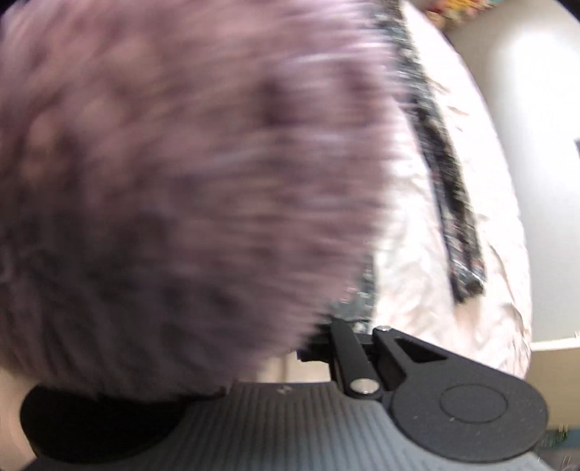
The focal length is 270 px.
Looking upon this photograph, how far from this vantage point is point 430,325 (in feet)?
0.979

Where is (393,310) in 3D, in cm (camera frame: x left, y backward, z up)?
(-11.5, -26.4, -7.3)

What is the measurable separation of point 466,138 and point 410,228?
44.6cm

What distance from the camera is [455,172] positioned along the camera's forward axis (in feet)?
1.170

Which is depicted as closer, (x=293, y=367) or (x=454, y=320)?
(x=293, y=367)

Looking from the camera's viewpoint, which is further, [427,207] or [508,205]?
[508,205]

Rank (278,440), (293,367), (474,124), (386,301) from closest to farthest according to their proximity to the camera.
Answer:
(278,440), (293,367), (386,301), (474,124)

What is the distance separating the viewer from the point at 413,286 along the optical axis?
0.942ft

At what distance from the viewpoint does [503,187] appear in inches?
27.00

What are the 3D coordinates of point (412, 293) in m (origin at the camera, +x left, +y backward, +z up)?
(-0.148, -0.285, -0.060)

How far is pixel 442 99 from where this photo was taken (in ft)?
1.620

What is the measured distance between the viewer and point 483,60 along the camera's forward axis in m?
1.283

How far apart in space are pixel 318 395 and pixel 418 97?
1.517ft

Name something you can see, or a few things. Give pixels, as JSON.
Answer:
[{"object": "fuzzy purple sleeve", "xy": [181, 181]}]

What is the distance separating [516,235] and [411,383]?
99.6 cm

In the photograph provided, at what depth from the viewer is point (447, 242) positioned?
347 millimetres

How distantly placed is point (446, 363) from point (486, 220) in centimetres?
59.3

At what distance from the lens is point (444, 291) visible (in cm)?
32.5
